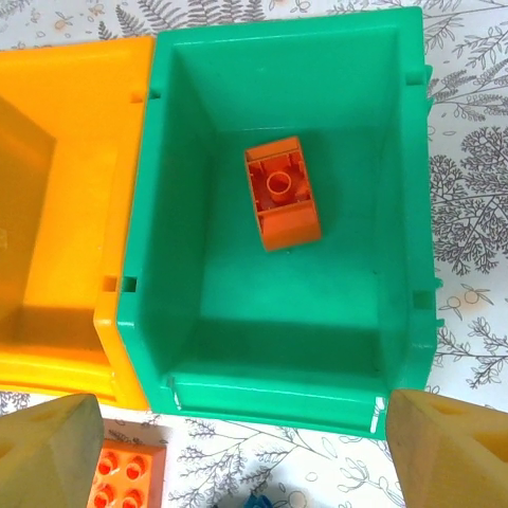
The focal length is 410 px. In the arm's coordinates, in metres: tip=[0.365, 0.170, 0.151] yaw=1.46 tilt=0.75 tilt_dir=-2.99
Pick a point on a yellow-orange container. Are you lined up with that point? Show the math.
Yellow-orange container: pixel (4, 319)
Where the gripper would land if lowered vertically: (292, 392)
Gap right in the image ≈ -0.177 m
Gap up in the image ≈ 0.043 m
Image right, in the arm's axes = (cos(yaw), sin(yaw)) = (cos(1.46), sin(1.46)) = (0.111, 0.994)
Image up, in the arm's axes = (-sin(yaw), cos(yaw)) = (-0.994, 0.111)
Move = gap right × image right + gap up × image up = -0.177 × (0.111, 0.994) + 0.043 × (-0.994, 0.111) = (-0.062, -0.171) m
New position = tip + move = (0.365, 0.170) + (-0.062, -0.171) = (0.303, -0.001) m
Distance to move = √((-0.062)² + (-0.171)²) = 0.182 m
Lined up (within 0.02 m)? 0.182 ≥ 0.02, so no
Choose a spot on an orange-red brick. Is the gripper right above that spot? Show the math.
Orange-red brick: pixel (125, 477)
Where the gripper would land if lowered vertically: (292, 392)
Gap right in the image ≈ -0.091 m
Gap up in the image ≈ -0.043 m
Image right, in the arm's axes = (cos(yaw), sin(yaw)) = (cos(1.46), sin(1.46)) = (0.111, 0.994)
Image up, in the arm's axes = (-sin(yaw), cos(yaw)) = (-0.994, 0.111)
Move = gap right × image right + gap up × image up = -0.091 × (0.111, 0.994) + (-0.043) × (-0.994, 0.111) = (0.033, -0.095) m
New position = tip + move = (0.365, 0.170) + (0.033, -0.095) = (0.398, 0.075) m
Distance to move = √(0.033² + (-0.095)²) = 0.101 m
Lined up (within 0.02 m)? 0.101 ≥ 0.02, so no
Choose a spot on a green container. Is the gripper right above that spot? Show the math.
Green container: pixel (405, 266)
Where the gripper would land if lowered vertically: (292, 392)
Gap right in the image ≈ 0.048 m
Gap up in the image ≈ 0.045 m
Image right, in the arm's axes = (cos(yaw), sin(yaw)) = (cos(1.46), sin(1.46)) = (0.111, 0.994)
Image up, in the arm's axes = (-sin(yaw), cos(yaw)) = (-0.994, 0.111)
Move = gap right × image right + gap up × image up = 0.048 × (0.111, 0.994) + 0.045 × (-0.994, 0.111) = (-0.039, 0.053) m
New position = tip + move = (0.365, 0.170) + (-0.039, 0.053) = (0.326, 0.223) m
Distance to move = √((-0.039)² + 0.053²) = 0.066 m
Lined up (within 0.02 m)? 0.066 ≥ 0.02, so no
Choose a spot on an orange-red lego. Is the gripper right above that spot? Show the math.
Orange-red lego: pixel (280, 193)
Where the gripper would land if lowered vertically: (292, 392)
Gap right in the image ≈ -0.002 m
Gap up in the image ≈ 0.099 m
Image right, in the arm's axes = (cos(yaw), sin(yaw)) = (cos(1.46), sin(1.46)) = (0.111, 0.994)
Image up, in the arm's axes = (-sin(yaw), cos(yaw)) = (-0.994, 0.111)
Move = gap right × image right + gap up × image up = -0.002 × (0.111, 0.994) + 0.099 × (-0.994, 0.111) = (-0.099, 0.009) m
New position = tip + move = (0.365, 0.170) + (-0.099, 0.009) = (0.266, 0.179) m
Distance to move = √((-0.099)² + 0.009²) = 0.099 m
Lined up (within 0.02 m)? 0.099 ≥ 0.02, so no
